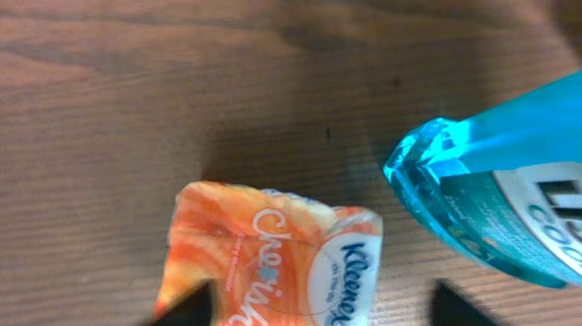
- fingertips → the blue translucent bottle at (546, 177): 6.5 cm
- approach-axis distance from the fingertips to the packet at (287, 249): 1.6 cm
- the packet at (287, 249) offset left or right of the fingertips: 0.9 cm to the left
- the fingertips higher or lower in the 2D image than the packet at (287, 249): lower
